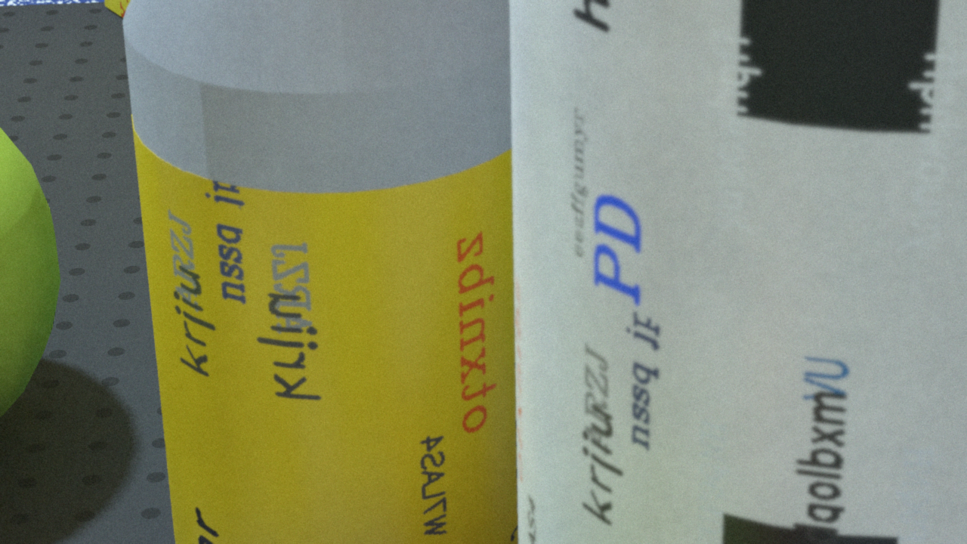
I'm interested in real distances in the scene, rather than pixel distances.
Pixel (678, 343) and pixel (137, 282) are 26.2 centimetres apart.
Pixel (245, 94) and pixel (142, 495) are 12.7 centimetres apart.
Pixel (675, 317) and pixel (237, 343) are 10.6 centimetres apart.
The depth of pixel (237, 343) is 34.0 centimetres.
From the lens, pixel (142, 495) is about 42.3 centimetres away.
